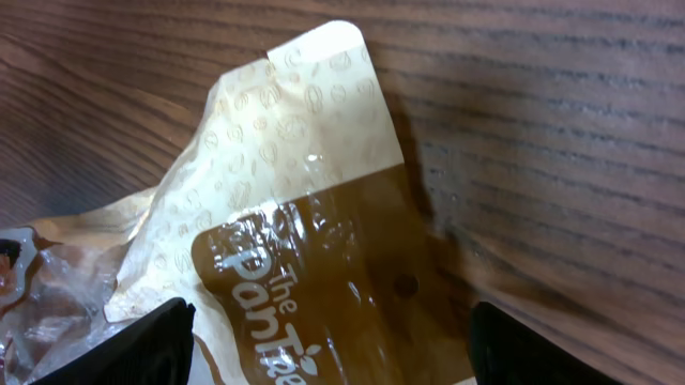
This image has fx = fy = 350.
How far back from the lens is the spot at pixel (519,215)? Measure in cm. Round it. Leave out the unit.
10
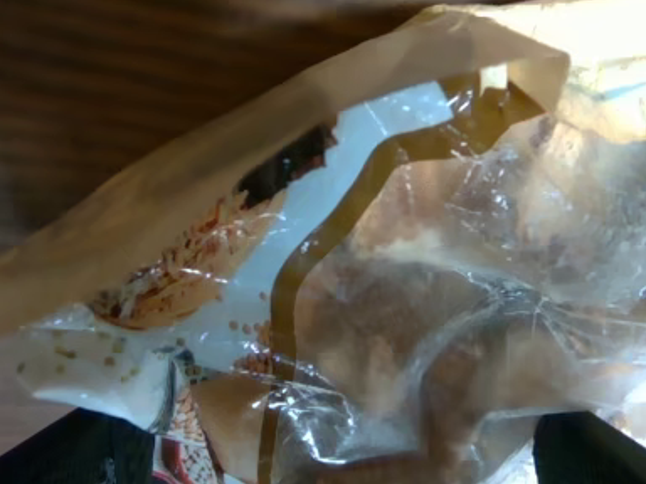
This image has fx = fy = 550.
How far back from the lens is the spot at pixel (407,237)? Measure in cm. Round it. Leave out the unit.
8
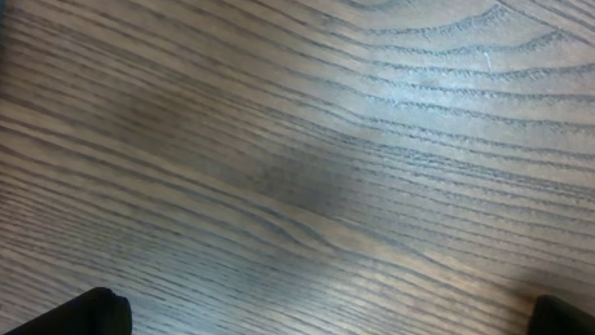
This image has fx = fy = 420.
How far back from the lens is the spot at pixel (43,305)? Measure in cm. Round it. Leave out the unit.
22
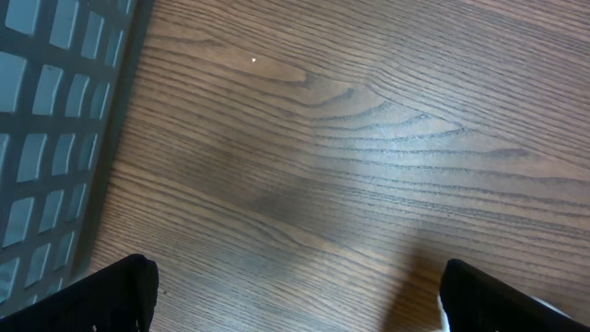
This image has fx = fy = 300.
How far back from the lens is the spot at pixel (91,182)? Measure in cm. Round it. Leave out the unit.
22
